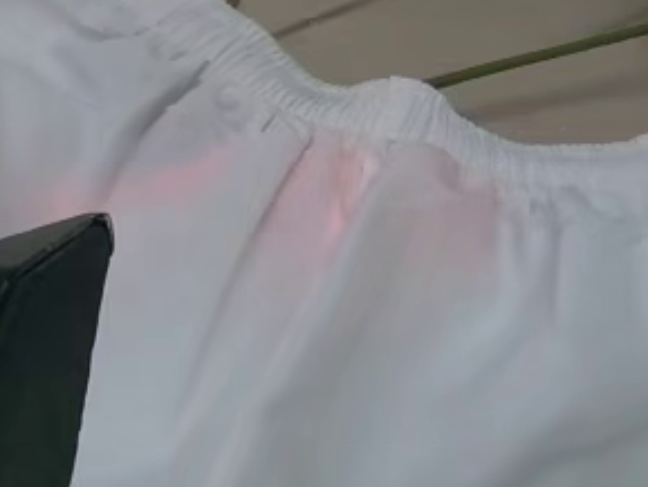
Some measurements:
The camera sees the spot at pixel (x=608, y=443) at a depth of 21.1cm.
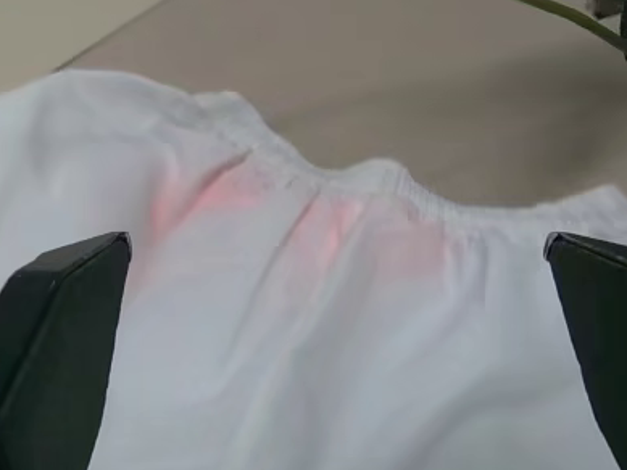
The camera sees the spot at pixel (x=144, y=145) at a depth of 28.7cm.
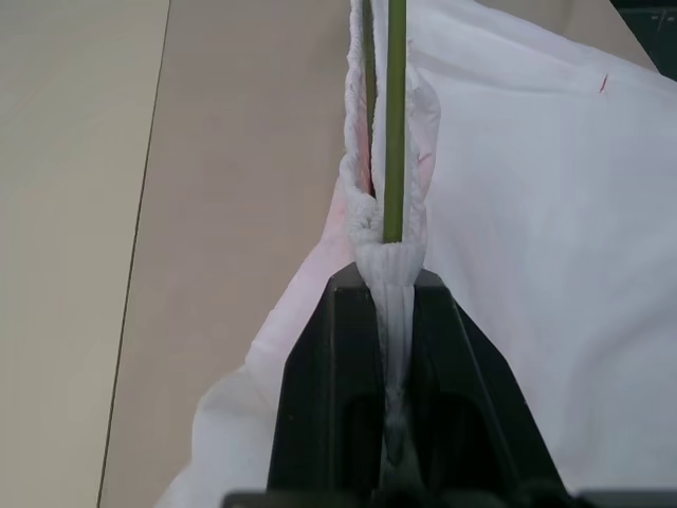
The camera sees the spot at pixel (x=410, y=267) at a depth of 7.1cm.
